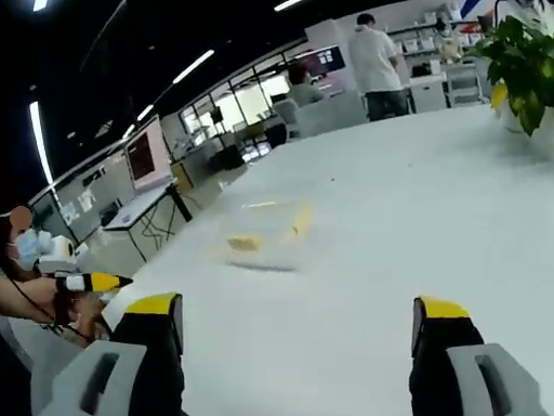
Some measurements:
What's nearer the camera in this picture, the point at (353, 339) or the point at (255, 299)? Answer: The point at (353, 339).
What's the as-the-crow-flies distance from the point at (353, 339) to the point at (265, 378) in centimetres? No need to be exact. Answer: About 11 cm.
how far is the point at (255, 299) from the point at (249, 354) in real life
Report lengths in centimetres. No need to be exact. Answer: About 10 cm.
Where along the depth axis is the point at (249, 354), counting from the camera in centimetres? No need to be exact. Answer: About 25 cm.
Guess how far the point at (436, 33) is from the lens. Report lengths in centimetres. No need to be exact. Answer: About 298 cm.
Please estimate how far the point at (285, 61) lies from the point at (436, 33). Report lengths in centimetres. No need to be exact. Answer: About 379 cm.
